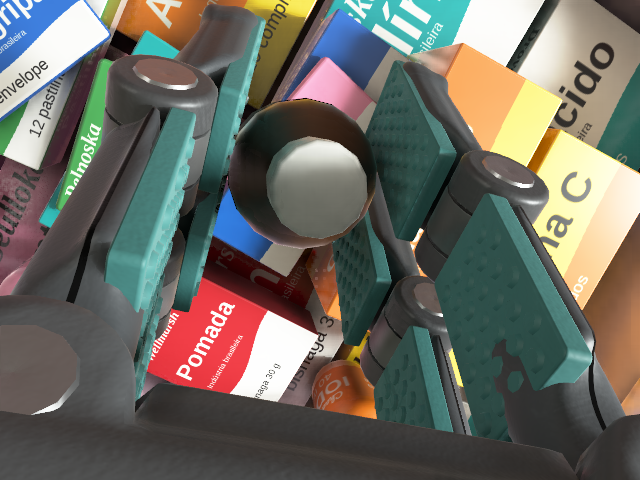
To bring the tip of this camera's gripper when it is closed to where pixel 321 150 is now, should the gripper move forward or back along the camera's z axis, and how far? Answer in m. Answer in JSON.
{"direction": "back", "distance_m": 0.032}

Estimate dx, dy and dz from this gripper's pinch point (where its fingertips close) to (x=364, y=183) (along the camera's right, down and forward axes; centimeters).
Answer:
(1.2, 0.6, -3.0)

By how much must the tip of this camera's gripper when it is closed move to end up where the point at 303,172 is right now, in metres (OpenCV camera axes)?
(0.002, 0.005, -0.032)

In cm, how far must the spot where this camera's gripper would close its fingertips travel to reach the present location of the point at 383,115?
2.3

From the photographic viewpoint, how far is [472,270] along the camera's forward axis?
86mm

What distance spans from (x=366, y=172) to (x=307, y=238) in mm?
18

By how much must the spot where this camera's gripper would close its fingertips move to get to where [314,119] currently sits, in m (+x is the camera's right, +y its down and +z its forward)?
(0.003, -0.007, -0.018)

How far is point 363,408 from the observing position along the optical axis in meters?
0.246

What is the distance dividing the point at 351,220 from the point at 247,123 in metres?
0.041

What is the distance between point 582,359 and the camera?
0.061 meters

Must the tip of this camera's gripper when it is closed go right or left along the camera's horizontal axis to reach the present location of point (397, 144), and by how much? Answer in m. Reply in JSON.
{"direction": "right", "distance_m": 0.020}

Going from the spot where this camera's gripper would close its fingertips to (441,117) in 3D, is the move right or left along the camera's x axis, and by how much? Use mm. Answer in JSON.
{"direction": "right", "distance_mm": 27}

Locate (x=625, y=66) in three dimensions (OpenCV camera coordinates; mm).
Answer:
(149, -85, 274)

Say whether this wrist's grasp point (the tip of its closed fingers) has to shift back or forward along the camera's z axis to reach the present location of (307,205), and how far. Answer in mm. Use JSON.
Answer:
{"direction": "back", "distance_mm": 30}

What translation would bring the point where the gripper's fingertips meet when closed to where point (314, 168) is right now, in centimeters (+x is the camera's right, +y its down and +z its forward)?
(0.3, 0.4, -3.2)

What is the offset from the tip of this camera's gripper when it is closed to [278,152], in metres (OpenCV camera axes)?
(-0.003, 0.000, -0.023)

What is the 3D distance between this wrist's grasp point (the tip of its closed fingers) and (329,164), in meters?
0.032

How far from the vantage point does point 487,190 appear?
0.089 metres

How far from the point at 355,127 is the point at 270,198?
1.12 inches

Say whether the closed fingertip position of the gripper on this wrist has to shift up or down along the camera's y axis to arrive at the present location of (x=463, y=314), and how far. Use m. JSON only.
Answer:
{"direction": "down", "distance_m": 0.027}
